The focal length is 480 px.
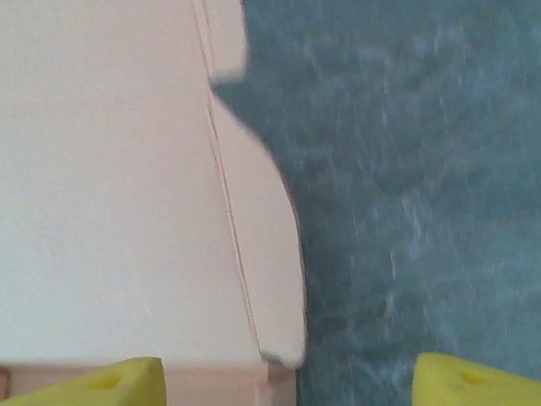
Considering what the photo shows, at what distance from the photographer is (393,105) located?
0.23 metres

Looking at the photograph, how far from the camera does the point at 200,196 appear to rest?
0.15 meters

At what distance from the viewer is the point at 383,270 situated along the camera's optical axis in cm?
21.3

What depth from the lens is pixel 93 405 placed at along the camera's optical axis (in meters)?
0.07

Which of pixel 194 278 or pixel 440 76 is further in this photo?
pixel 440 76

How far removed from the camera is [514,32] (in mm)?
222

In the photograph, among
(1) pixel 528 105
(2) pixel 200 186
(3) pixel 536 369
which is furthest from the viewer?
(1) pixel 528 105

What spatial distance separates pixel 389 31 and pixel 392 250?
0.362ft

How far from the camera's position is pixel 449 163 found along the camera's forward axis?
0.710ft

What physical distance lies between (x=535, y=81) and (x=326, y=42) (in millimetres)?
102

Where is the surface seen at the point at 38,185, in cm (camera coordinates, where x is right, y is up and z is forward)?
(-7.9, 0.6, 16.4)

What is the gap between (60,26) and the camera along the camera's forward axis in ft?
0.47

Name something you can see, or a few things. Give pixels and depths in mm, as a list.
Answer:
- paper box (72, 176): 161 mm

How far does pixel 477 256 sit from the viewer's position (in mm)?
205

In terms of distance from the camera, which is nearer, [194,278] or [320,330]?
[194,278]

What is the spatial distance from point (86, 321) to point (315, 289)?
9.7cm

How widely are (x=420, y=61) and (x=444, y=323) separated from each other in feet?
0.41

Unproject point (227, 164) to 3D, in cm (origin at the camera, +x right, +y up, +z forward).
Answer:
(-1.3, 1.2, 14.4)
